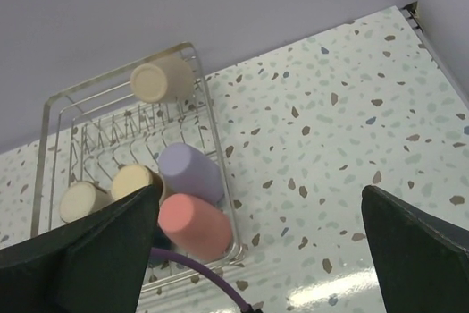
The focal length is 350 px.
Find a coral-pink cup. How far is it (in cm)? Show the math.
Position in the image: (196, 226)
Edge pixels: (181, 247), (208, 203)
Span in pixels = √((208 - 181)² + (247 - 203)²) = 52 px
True span ≈ 6.6 cm
Distance = focal length × true span / span in pixels = 350 × 6.6 / 52 = 44.4 cm
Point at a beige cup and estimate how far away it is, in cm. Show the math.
Position in the image: (164, 81)
Edge pixels: (157, 61), (167, 101)
Span in pixels = √((167 - 157)² + (101 - 61)²) = 41 px
True span ≈ 6.3 cm
Distance = focal length × true span / span in pixels = 350 × 6.3 / 41 = 53.8 cm
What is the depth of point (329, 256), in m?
0.506
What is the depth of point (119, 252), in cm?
11.0
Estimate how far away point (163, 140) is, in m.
0.683
